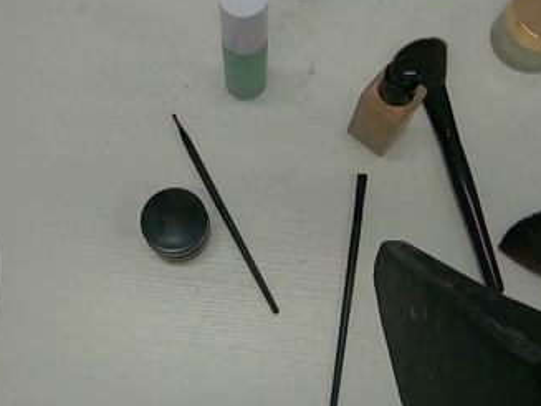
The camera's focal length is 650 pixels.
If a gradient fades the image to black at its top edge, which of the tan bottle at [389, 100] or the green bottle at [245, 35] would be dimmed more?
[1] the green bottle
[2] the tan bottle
1

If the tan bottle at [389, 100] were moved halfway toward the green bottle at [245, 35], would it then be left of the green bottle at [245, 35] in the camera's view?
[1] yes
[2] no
2

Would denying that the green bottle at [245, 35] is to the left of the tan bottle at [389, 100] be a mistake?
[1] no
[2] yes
2

